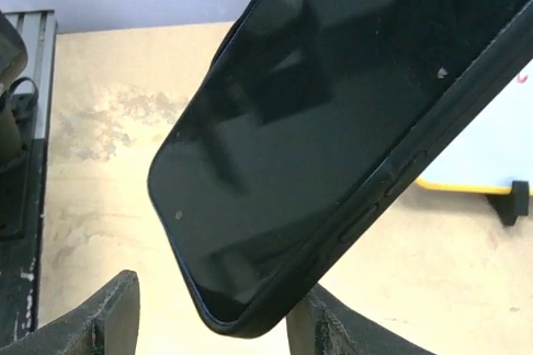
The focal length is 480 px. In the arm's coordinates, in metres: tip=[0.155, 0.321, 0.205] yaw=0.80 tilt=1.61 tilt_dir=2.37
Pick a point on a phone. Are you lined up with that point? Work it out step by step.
Phone: pixel (377, 46)
Spot straight below the gripper: (212, 278)
Gap right in the picture ≈ 0.036 m
Gap up in the picture ≈ 0.011 m
Picture right, in the arm's axes = (cos(yaw), sin(yaw)) = (cos(0.80), sin(0.80)) = (0.697, 0.717)
Picture up, in the arm's axes = (-sin(yaw), cos(yaw)) = (-0.717, 0.697)
Move = gap right × picture right + gap up × picture up = 0.036 × (0.697, 0.717) + 0.011 × (-0.717, 0.697) = (0.017, 0.033) m
Target = tip + move = (0.155, 0.321) + (0.017, 0.033) = (0.172, 0.354) m
Distance to move = √(0.017² + 0.033²) = 0.037 m
Lined up (within 0.02 m)? 0.037 ≥ 0.02, so no
